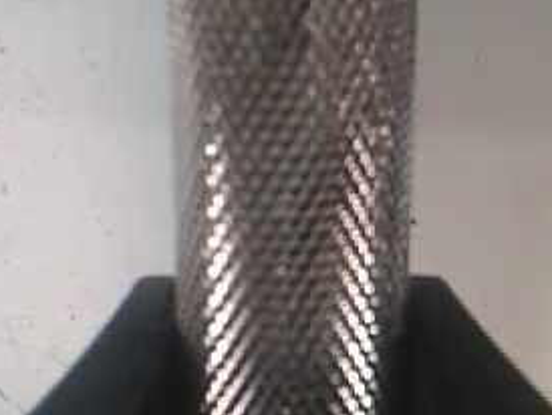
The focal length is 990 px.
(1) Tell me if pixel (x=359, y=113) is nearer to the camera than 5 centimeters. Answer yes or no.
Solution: No.
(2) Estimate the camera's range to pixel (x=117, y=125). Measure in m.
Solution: 0.167
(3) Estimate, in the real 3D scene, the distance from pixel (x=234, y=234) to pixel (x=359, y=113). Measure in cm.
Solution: 1.6
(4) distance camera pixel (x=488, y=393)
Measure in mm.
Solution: 87
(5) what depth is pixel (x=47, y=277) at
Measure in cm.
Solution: 17.6
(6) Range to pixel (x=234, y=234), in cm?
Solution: 9.2
